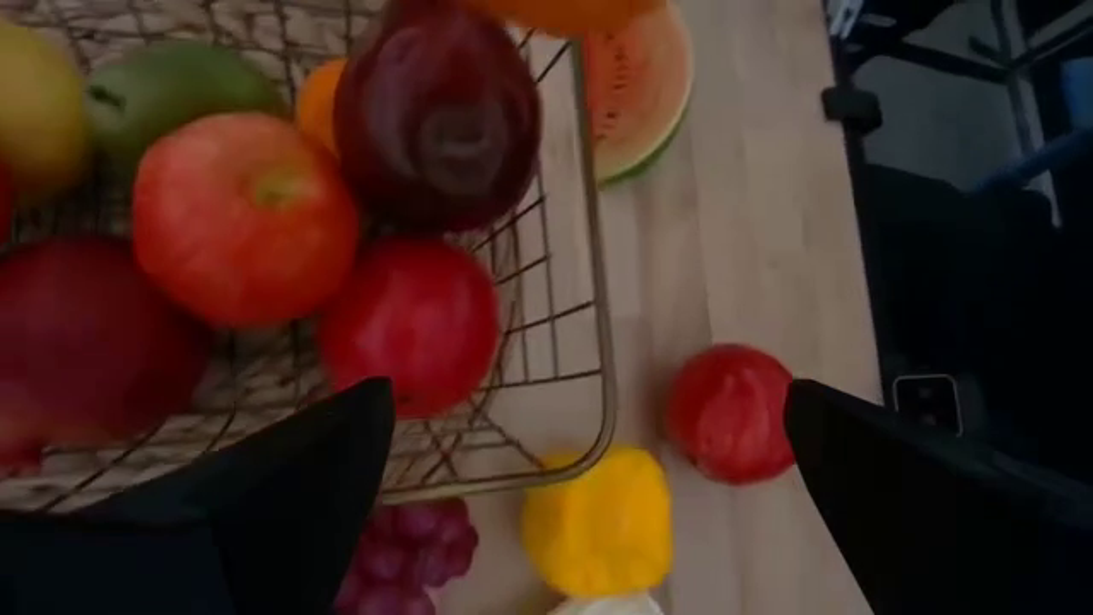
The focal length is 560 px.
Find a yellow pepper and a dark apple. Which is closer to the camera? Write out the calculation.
Yellow pepper: at (598, 518), depth ≈ 25.0 cm
Dark apple: at (438, 113), depth ≈ 19.1 cm
Compare the depths: 19.1 < 25.0
Closer: dark apple
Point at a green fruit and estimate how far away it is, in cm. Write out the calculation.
Position in the image: (183, 79)
Endpoints: (93, 126), (255, 66)
Size in the image = √((255 - 93)² + (126 - 66)²) = 173 px
True size ≈ 6.9 cm
Distance from the camera = focal length · true size / size in the image = 560 · 6.9 / 173 = 22.3 cm
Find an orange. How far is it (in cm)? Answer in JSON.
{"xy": [320, 86], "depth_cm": 24.2}
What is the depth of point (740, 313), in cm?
38.8
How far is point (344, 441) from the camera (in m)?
0.084
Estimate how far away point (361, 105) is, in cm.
19.1
